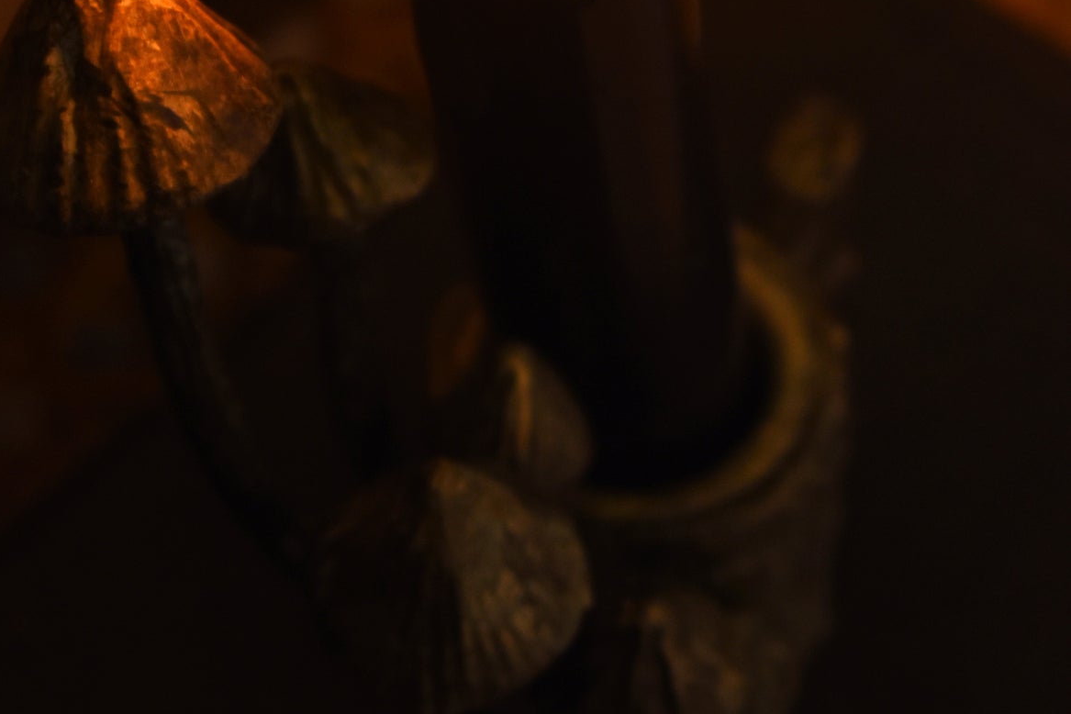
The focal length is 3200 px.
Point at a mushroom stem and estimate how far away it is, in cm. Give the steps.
Location: (206, 385)
Edges: (139, 230), (290, 564)
Span in pixels = sqrt((290 - 139)^2 + (564 - 230)^2) = 367 px
True span ≈ 3.0 cm
Distance from the camera = focal length * true span / span in pixels = 3200 * 3.0 / 367 = 26.2 cm
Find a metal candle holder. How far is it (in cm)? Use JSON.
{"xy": [473, 421], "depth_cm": 26.9}
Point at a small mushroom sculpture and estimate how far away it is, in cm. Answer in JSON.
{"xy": [119, 99], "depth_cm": 23.2}
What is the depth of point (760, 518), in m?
0.292
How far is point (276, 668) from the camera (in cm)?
33.2
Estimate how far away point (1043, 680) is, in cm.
32.3
